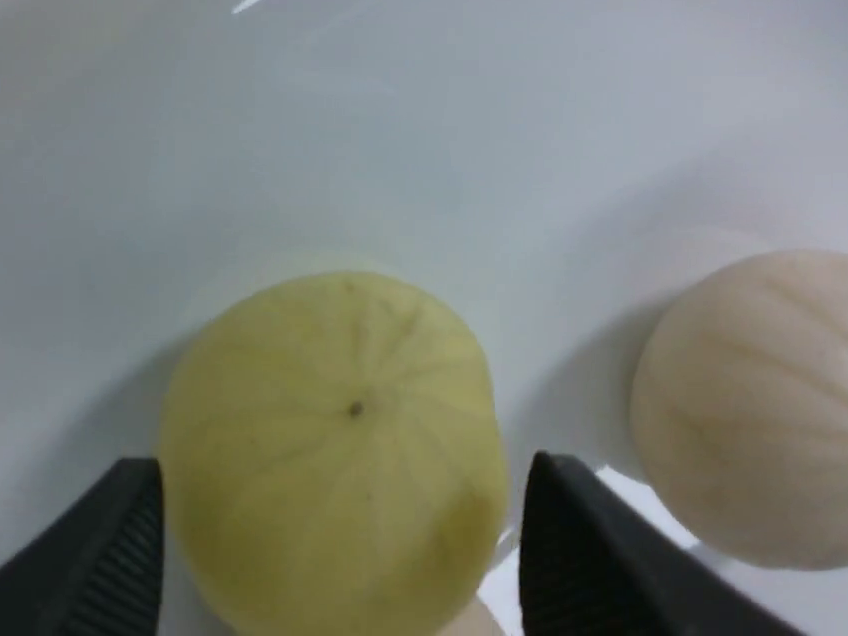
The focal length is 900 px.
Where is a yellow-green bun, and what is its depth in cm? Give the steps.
Location: (344, 416)
Endpoints: (155, 454), (504, 454)
Apparent size = 504 - 155 = 349 px
True size ~ 4.8 cm
Distance = focal length * true size / apparent size = 900 * 4.8 / 349 = 12.4 cm
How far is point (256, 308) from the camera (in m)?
0.127
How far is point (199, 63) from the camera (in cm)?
13.9
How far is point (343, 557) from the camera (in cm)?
11.3
